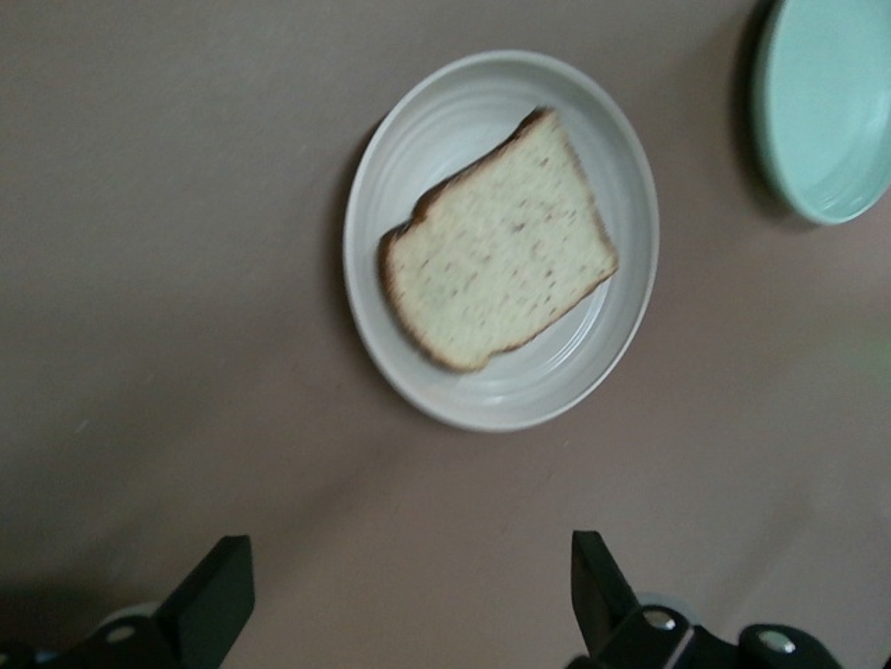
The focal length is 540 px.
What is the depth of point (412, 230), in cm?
27.4
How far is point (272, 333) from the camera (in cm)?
26.4
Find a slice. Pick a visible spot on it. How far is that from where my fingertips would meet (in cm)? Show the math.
Where the fingertips would meet: pixel (416, 544), depth ≈ 16.4 cm
Slice: pixel (503, 247), depth ≈ 29.8 cm
Forward = object depth − fingertip depth = 29.8 − 16.4 = 13.4 cm
Right of the fingertips ≈ 4.0 cm
Down from the fingertips ≈ -11.3 cm
Straight-line distance = √(forward² + right² + down²) = √(13.4² + 4.0² + (-11.3)²) = 18.0 cm
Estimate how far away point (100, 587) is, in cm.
24.6
